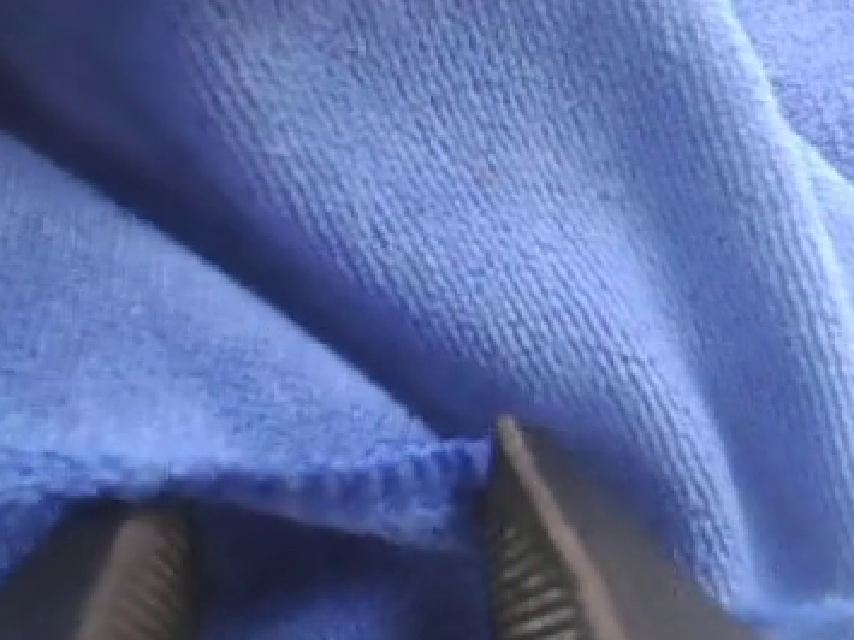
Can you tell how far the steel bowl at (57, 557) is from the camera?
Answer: I don't see a steel bowl.
